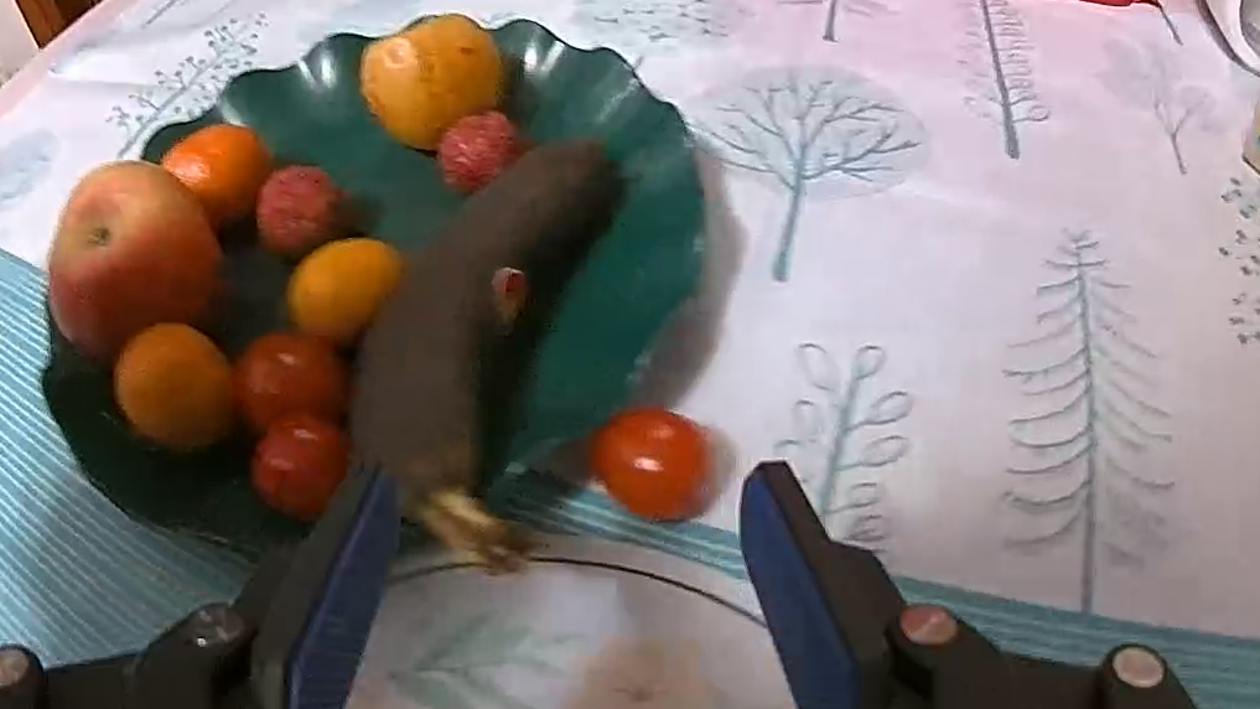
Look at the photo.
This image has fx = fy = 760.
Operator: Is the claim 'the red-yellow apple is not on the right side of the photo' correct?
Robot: yes
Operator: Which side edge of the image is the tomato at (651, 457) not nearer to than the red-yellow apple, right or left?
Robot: left
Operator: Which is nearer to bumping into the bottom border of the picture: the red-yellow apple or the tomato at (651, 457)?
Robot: the tomato
